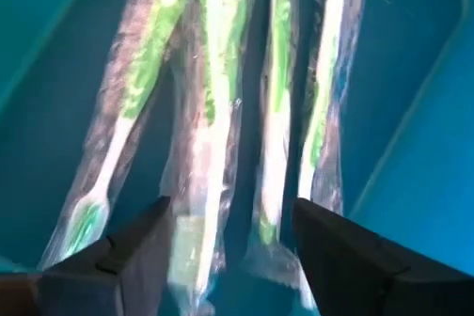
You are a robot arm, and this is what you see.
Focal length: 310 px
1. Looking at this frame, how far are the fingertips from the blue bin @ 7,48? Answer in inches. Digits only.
4.5
